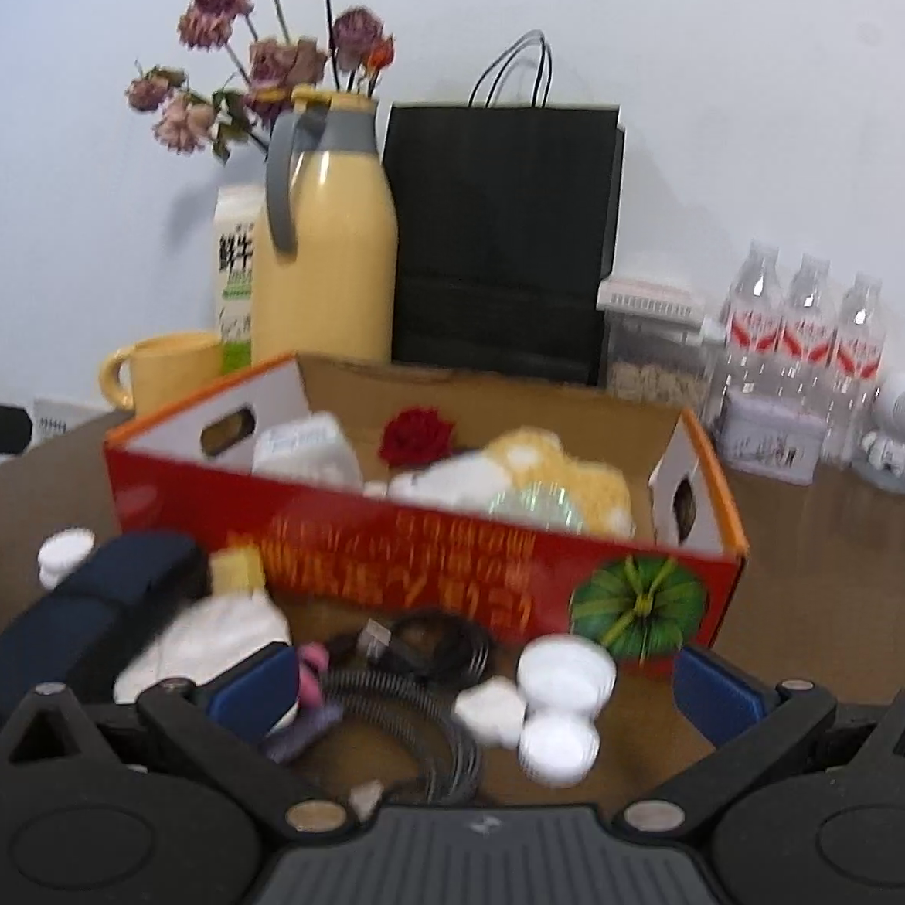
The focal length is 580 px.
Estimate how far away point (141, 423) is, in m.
0.290
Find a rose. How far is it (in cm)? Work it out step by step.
Pixel: (416, 437)
Endpoints: (382, 437), (451, 437)
Span in the image = 451 - 382 = 69 px
Actual span ≈ 5.2 cm
Depth = focal length × actual span / span in the image = 580 × 5.2 / 69 = 43.7 cm
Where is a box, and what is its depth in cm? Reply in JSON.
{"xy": [179, 465], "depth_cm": 25.4}
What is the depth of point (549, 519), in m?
0.260
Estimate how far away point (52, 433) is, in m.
1.028
